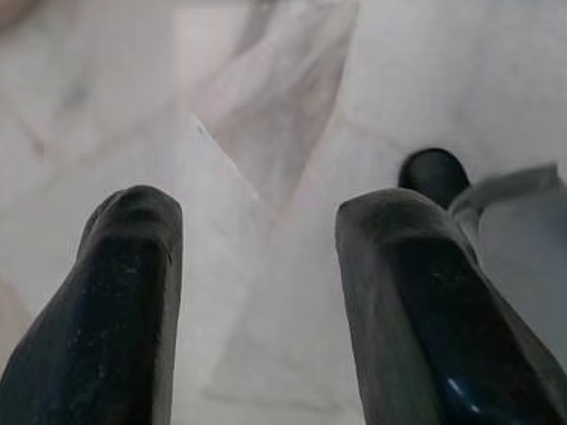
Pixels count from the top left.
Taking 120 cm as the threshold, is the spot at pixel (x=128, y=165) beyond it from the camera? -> Nope.
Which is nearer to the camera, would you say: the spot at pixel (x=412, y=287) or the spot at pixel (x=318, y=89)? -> The spot at pixel (x=412, y=287).
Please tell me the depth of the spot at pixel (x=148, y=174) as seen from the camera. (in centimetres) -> Around 63.7 cm.
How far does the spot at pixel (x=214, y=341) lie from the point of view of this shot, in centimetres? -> Around 65.2 cm.
